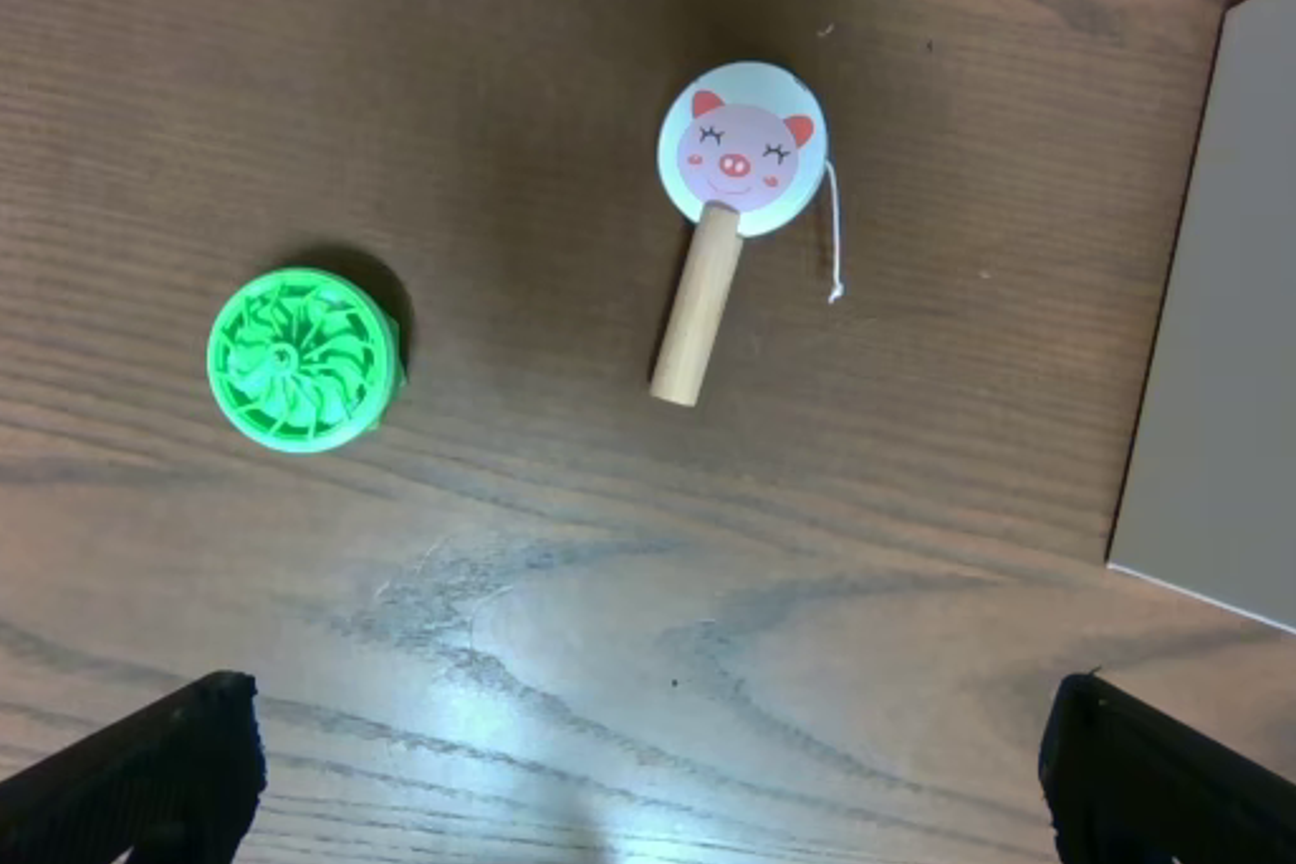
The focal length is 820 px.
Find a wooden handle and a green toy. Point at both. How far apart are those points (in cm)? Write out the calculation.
Wooden handle: pixel (716, 241), depth ≈ 23.9 cm
Green toy: pixel (306, 365), depth ≈ 22.8 cm
Difference in the image plane ≈ 12.1 cm
Depth difference = 23.9 − 22.8 = 1.1 cm
Distance = √(difference in the image plane² + depth difference²) = √(12.1² + 1.1²) = 12.1 cm
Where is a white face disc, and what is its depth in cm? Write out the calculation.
Pixel: (744, 145)
Edges: (664, 119), (823, 172)
Size in pixels = √((823 − 664)² + (172 − 119)²) = 168 px
True size ≈ 4.9 cm
Depth = focal length × true size / size in pixels = 820 × 4.9 / 168 = 23.9 cm
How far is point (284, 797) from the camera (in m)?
0.26
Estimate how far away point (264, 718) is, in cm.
25.8
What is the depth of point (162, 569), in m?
0.25
